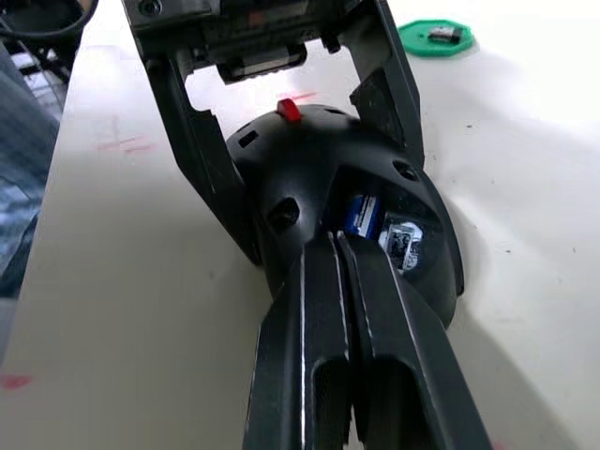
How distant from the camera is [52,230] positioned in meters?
0.153

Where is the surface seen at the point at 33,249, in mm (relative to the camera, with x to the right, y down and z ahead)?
(-108, 13, 147)

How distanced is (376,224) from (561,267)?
6.3 centimetres

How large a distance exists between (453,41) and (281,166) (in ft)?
0.520

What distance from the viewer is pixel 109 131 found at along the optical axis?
0.198 meters

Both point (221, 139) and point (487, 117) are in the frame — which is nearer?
point (221, 139)

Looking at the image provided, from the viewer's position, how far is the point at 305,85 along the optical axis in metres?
0.198

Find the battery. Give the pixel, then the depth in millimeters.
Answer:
(361,216), 106 millimeters

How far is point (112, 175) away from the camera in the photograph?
0.172 m

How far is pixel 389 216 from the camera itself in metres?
0.107

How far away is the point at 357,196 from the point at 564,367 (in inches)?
2.83

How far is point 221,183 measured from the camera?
0.114 m

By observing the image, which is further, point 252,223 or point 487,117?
point 487,117

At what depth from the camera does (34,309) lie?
127 mm

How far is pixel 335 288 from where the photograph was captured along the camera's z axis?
67mm

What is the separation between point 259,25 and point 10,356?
13.6 cm

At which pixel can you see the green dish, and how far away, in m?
(433, 38), 0.213 m

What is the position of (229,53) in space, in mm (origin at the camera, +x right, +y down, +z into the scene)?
(-25, -59, 129)

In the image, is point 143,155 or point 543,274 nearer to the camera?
point 543,274
